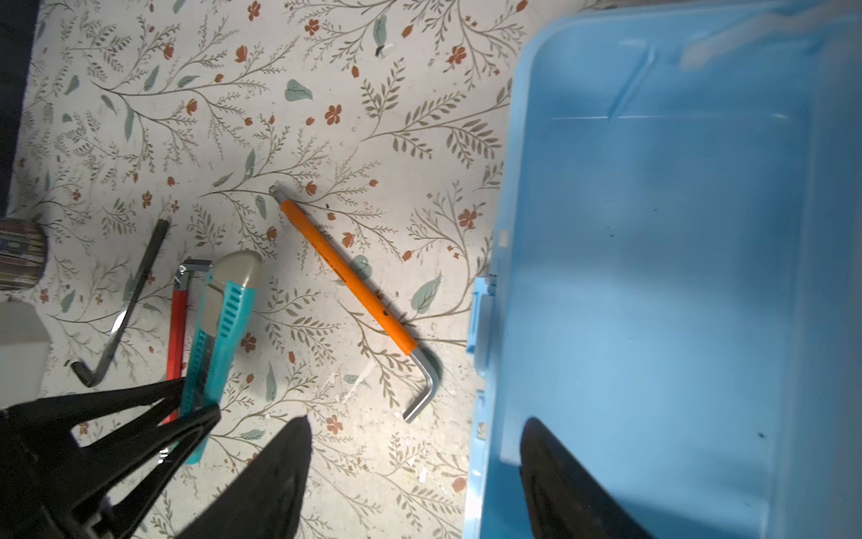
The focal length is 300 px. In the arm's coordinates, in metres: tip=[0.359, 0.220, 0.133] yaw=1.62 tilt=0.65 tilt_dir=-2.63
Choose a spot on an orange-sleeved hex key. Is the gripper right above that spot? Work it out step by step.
Orange-sleeved hex key: at (297, 218)
Spot straight below the gripper: (469, 359)
Gap right in the picture ~ -0.136 m
Gap up in the picture ~ 0.103 m
Picture right, in the arm's axes = (cos(yaw), sin(yaw)) = (cos(1.62), sin(1.62)) = (-0.049, 0.999)
Picture up, in the arm's axes = (-sin(yaw), cos(yaw)) = (-0.999, -0.049)
Move = gap right * picture right + gap up * picture up = -0.136 * (-0.049, 0.999) + 0.103 * (-0.999, -0.049) = (-0.096, -0.141) m
Target = tip + move = (0.359, 0.220) + (-0.096, -0.141) = (0.263, 0.079) m
Length of the move = sqrt((-0.096)**2 + (-0.141)**2) = 0.171 m
Lined up (within 0.02 m)? 0.171 >= 0.02, so no
